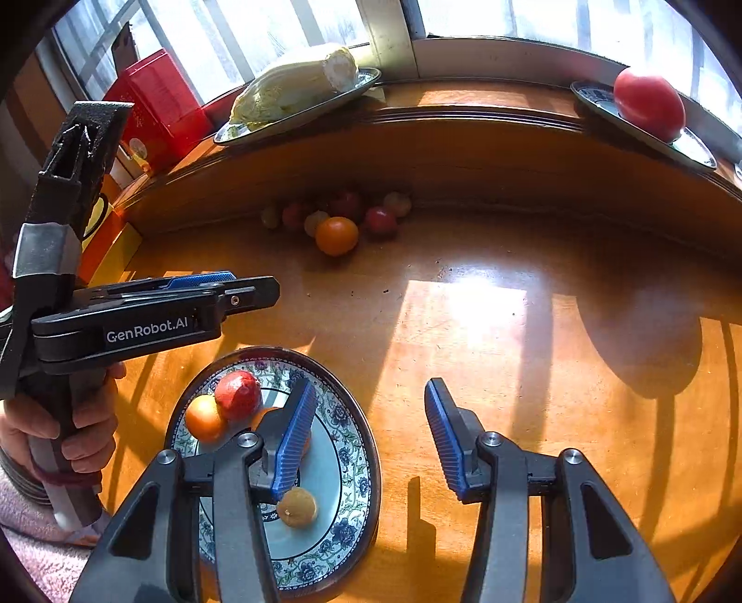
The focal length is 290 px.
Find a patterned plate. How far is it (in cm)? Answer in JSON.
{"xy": [338, 470], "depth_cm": 14.9}
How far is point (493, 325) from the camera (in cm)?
17.8
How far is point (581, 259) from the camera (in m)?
0.18
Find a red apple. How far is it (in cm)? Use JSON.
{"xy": [238, 396], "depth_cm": 16.1}
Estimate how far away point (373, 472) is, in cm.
13.3
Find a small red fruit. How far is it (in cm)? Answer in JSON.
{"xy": [380, 222], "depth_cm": 23.0}
